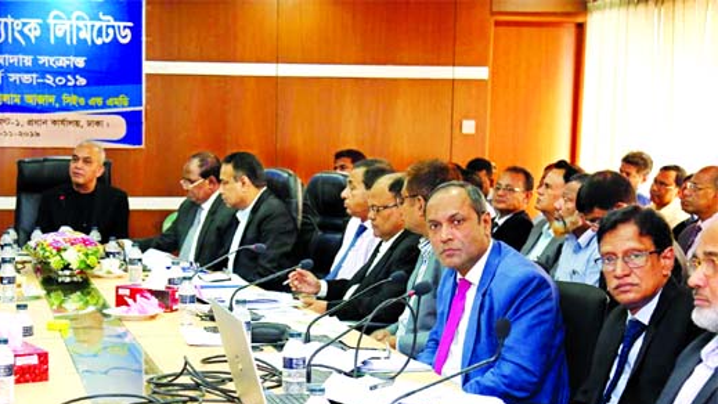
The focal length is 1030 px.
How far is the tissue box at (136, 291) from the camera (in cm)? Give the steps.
Edges: (114, 296), (178, 299)
Actual size across the line of sight ≈ 23.5 cm
Apparent size = √((178 − 114)² + (299 − 296)²) = 64 px
Depth = focal length × actual size ÷ apparent size = 1030 × 23.5 ÷ 64 = 378.2 cm
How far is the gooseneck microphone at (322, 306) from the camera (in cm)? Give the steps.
Edges: (300, 299), (406, 273)
Actual size across the line of sight ≈ 30.1 cm
Apparent size = √((406 − 300)² + (299 − 273)²) = 109 px
Depth = focal length × actual size ÷ apparent size = 1030 × 30.1 ÷ 109 = 284.4 cm
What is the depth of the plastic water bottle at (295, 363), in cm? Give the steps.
Edges: (295, 338), (293, 394)
Actual size across the line of sight ≈ 13.4 cm
Apparent size = √((295 − 293)² + (394 − 338)²) = 56 px
Depth = focal length × actual size ÷ apparent size = 1030 × 13.4 ÷ 56 = 246.5 cm
